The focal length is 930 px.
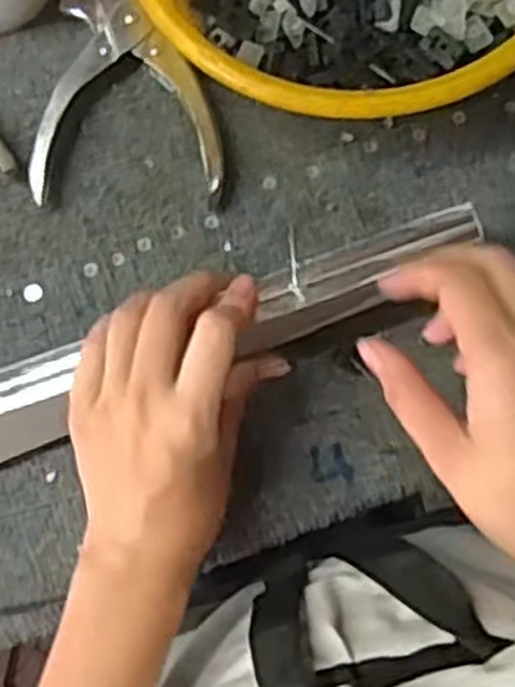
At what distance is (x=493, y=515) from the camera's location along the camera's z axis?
35.7 centimetres

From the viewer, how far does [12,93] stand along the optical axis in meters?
0.482

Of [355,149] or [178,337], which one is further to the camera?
[355,149]

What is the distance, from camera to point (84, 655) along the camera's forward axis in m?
0.409

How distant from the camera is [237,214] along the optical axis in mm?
482

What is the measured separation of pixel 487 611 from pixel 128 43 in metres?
0.318

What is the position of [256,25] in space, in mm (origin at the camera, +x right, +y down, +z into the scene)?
(0, -159, 450)

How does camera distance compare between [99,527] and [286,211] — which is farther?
[286,211]

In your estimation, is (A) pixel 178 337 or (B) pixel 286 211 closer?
(A) pixel 178 337

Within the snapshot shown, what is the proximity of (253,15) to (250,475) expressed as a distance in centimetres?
22.9

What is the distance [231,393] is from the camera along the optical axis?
1.462 feet

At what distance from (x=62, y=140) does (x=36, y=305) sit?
0.289 ft

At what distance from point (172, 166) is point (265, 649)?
23.5 cm

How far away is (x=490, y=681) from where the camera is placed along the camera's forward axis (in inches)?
13.32

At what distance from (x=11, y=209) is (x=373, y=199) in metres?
0.190

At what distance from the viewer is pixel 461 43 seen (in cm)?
43.8

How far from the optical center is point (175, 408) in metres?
0.394

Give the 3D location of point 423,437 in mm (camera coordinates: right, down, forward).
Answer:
(64, 35, 375)

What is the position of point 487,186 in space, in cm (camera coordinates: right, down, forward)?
(12.0, -8.3, 48.7)

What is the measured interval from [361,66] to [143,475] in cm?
21.7

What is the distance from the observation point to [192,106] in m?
0.463
